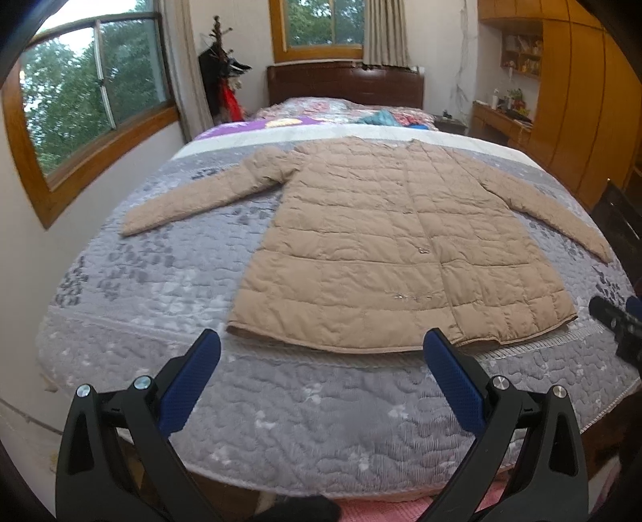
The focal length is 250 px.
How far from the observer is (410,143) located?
60.6cm

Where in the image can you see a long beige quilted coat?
(384, 240)

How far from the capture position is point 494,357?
0.695ft

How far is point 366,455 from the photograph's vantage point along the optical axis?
164 mm

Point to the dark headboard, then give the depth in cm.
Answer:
(344, 82), 212.3 cm

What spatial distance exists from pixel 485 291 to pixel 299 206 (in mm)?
299

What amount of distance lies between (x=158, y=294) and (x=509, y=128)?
9.113ft

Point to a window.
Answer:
[88, 92]

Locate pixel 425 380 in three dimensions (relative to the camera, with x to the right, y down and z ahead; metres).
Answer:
(0.100, 0.113, 0.206)

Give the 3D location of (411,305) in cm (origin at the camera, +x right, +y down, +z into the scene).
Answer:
(9.9, 4.6, 26.3)

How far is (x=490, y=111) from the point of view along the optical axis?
1.815m

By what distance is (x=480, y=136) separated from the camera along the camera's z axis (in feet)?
6.992

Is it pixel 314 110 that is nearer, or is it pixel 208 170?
pixel 208 170

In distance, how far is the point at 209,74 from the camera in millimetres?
1507

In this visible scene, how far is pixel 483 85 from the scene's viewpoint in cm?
190.4

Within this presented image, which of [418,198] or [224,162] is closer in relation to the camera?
[418,198]

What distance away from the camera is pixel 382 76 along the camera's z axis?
2045 millimetres

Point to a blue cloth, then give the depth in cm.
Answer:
(381, 119), 136.9 cm

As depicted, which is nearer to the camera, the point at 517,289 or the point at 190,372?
the point at 190,372

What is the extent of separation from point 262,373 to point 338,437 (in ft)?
0.316

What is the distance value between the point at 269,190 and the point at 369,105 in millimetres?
2457
